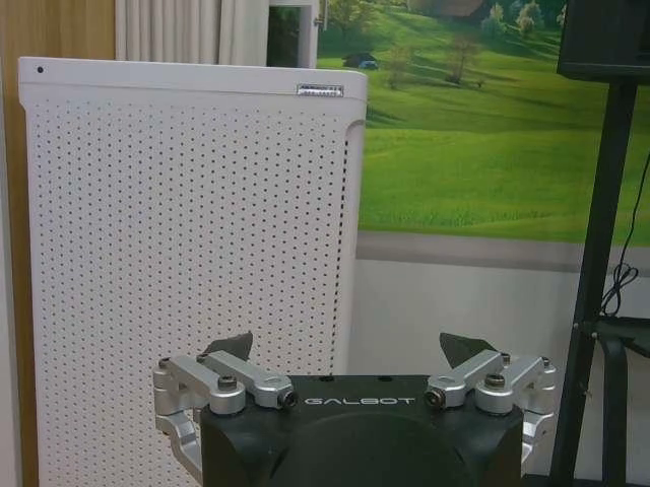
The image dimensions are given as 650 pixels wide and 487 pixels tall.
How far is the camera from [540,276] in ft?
3.699

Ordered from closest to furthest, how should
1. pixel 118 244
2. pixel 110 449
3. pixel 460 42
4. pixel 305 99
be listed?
pixel 305 99 < pixel 118 244 < pixel 110 449 < pixel 460 42

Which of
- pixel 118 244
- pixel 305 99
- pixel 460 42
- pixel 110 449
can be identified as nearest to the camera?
pixel 305 99

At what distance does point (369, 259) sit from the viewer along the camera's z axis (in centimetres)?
115.8

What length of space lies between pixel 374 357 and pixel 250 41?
36.50 inches

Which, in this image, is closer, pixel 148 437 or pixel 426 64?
pixel 148 437

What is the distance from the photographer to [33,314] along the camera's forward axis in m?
0.685

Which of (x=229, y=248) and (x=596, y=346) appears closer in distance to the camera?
(x=229, y=248)

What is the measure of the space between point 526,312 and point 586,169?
0.426 m

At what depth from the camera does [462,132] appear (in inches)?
42.84

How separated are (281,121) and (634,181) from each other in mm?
1011

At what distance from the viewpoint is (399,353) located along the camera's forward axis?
1.193 meters

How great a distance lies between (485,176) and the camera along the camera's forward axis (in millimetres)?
1100

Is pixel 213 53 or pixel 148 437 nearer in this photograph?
pixel 148 437

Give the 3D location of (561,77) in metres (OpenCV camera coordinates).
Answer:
(0.620, -0.455, 1.048)

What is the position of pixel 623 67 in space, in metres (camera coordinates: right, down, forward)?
(0.600, -0.369, 0.803)

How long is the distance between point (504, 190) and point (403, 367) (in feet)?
1.932

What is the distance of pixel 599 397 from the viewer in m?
1.162

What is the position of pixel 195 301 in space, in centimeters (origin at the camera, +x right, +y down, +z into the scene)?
(-21.8, 8.8, 66.3)

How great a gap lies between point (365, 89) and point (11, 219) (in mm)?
656

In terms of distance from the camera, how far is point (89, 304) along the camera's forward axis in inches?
26.58

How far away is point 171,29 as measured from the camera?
955mm

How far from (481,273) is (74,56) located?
3.696 feet
